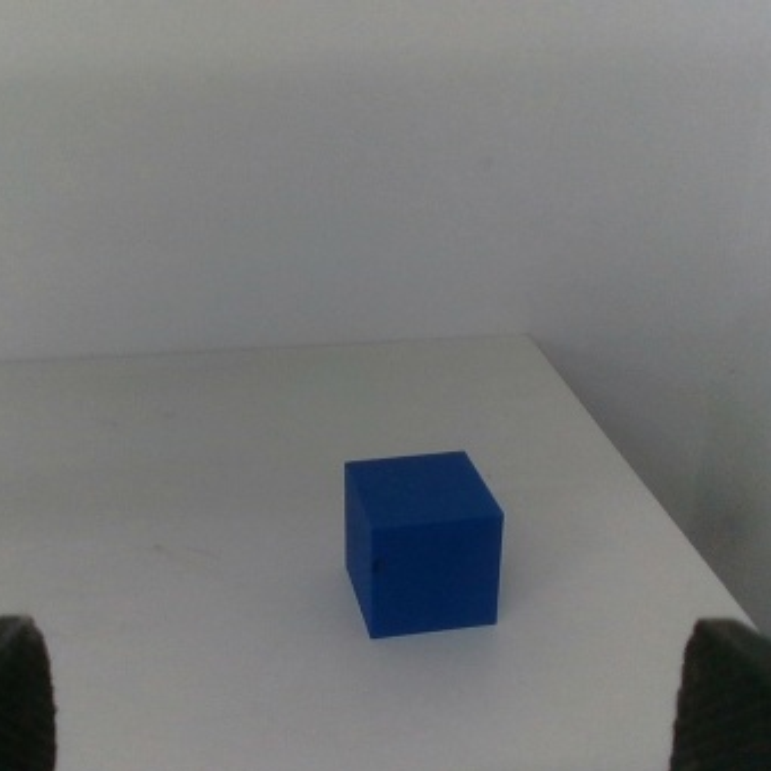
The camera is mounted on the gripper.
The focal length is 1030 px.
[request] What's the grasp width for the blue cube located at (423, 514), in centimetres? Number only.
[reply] 6.1
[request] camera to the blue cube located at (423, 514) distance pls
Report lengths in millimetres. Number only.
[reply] 384
